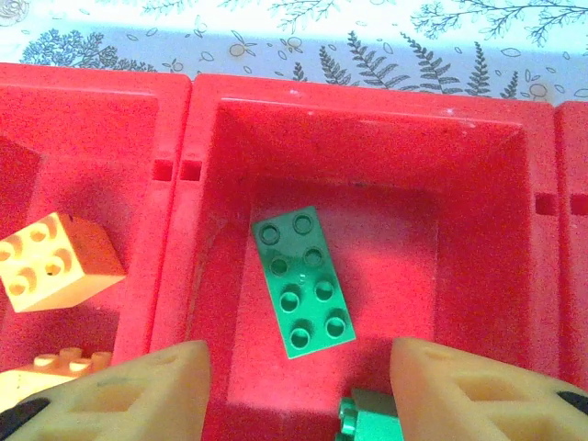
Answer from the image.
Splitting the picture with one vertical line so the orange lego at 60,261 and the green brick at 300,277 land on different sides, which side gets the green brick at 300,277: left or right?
Right.
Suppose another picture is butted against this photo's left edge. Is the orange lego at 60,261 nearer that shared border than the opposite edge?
Yes.
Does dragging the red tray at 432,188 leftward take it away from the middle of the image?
No.
